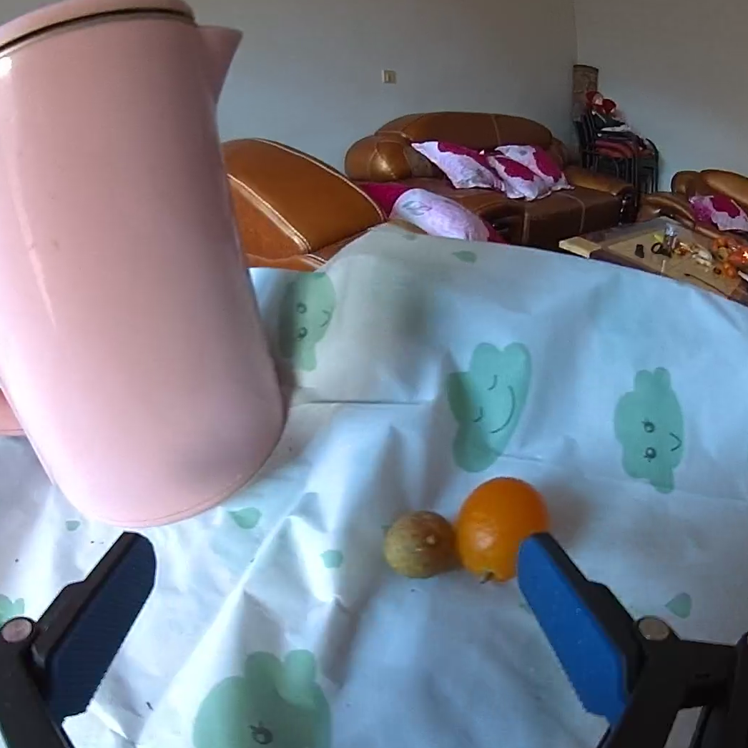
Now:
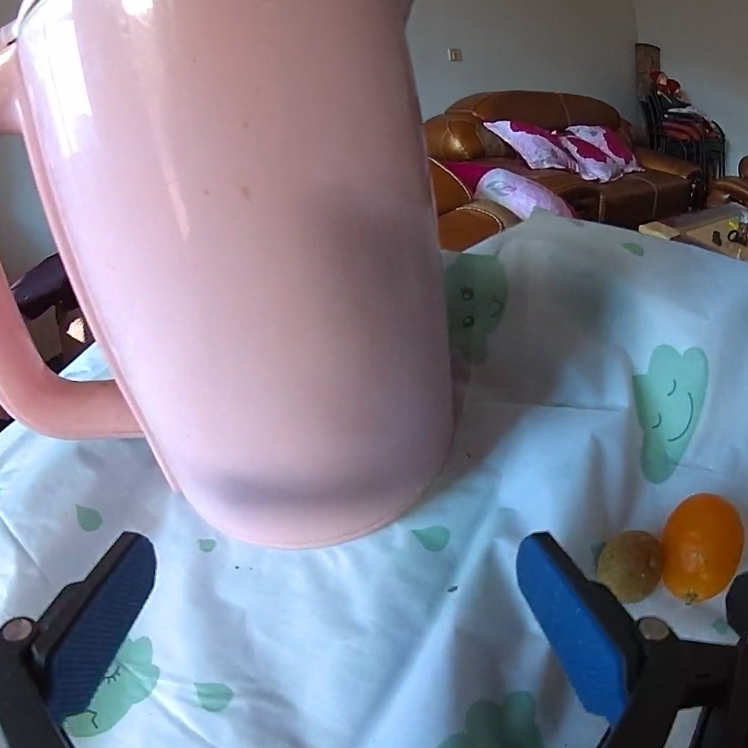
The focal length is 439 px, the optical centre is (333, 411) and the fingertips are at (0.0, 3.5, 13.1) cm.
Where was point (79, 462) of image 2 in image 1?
out of view
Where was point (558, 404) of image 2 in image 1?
[372, 401]
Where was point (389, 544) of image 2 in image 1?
[209, 523]
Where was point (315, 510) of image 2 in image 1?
[151, 494]
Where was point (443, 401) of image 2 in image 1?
[264, 403]
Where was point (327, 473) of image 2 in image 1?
[157, 464]
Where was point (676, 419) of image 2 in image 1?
[497, 412]
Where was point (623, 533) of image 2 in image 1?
[411, 513]
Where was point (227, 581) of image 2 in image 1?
[84, 552]
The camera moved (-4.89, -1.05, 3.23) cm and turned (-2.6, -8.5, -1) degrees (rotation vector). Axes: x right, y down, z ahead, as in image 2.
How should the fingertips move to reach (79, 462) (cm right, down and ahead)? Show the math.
Same point in image 1: out of view, so can't triangulate
Depth by eye ≈ 18.7 cm
Right of the camera ≈ -12.4 cm
Down from the camera ≈ 2.5 cm
From the fingertips = (right, down, depth) - fingertips = (-12.4, 2.5, 18.7) - (0.0, 3.5, 13.1) = (-12.4, -1.0, 5.6) cm
Between the fingers? no
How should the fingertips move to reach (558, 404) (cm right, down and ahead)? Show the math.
Same point in image 1: (372, 401)
Lens distortion: too large to triangulate
Depth by eye ≈ 17.9 cm
Right of the camera ≈ 10.1 cm
Down from the camera ≈ -0.3 cm
From the fingertips = (right, down, depth) - fingertips = (10.1, -0.3, 17.9) - (0.0, 3.5, 13.1) = (10.1, -3.8, 4.8) cm
Between the fingers? no
